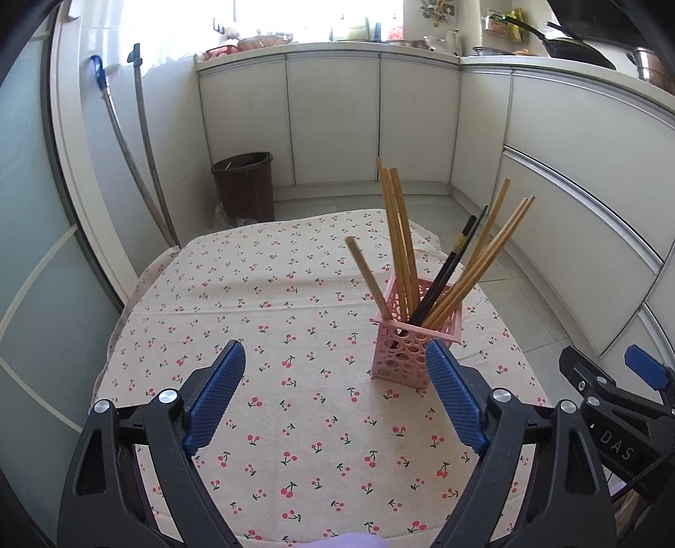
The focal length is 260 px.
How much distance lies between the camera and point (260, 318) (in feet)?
1.164

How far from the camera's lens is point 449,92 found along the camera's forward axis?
3.015ft

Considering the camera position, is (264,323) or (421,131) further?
(421,131)

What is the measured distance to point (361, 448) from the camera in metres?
0.218

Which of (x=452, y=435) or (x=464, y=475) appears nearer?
(x=464, y=475)

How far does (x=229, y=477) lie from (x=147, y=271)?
0.460m

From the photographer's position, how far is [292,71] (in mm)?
838

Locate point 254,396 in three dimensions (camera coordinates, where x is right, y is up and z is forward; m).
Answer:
(-0.094, -0.138, 0.264)

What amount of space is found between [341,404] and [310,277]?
0.685 feet

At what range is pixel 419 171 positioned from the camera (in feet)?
3.954

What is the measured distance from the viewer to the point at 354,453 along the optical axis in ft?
0.702

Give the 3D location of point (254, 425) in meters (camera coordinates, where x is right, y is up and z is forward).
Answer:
(-0.089, -0.161, 0.236)

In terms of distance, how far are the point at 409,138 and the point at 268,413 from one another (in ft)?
4.034

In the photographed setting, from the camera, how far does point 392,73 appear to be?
0.871 meters

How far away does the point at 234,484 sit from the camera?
0.181m

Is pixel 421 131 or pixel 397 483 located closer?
pixel 397 483

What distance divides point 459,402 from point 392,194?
21.5cm
